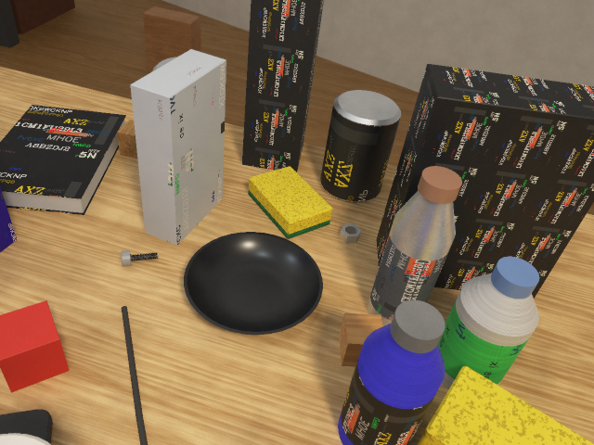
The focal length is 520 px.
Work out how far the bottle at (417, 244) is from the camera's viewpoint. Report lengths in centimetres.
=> About 40.4 centimetres
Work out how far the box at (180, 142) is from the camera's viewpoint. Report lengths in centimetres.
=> About 45.8 centimetres
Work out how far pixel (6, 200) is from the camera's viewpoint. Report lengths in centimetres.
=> About 53.5 centimetres
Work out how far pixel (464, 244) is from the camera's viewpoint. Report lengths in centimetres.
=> About 48.2 centimetres
